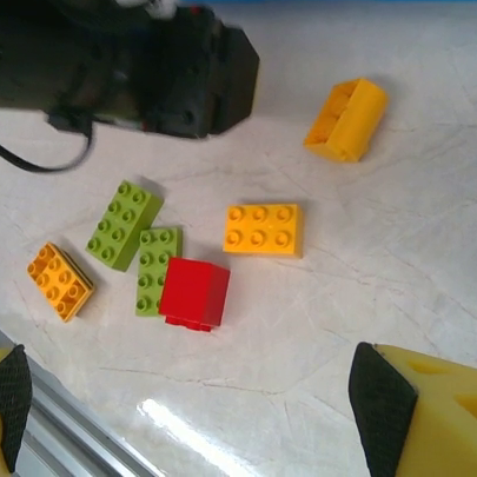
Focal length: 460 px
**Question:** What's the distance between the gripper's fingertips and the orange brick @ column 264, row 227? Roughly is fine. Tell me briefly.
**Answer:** Around 21 cm, I'd say.

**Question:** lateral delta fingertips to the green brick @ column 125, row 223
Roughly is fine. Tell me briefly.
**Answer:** Just about 4 cm to the left.

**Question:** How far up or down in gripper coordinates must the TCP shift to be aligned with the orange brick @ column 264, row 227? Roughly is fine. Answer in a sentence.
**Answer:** Go 8 cm down.

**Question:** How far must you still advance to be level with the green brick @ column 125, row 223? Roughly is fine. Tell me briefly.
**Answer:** Roughly 24 cm.

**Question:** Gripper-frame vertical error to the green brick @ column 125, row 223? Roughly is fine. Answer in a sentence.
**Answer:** It's 10 cm down in the gripper's frame.

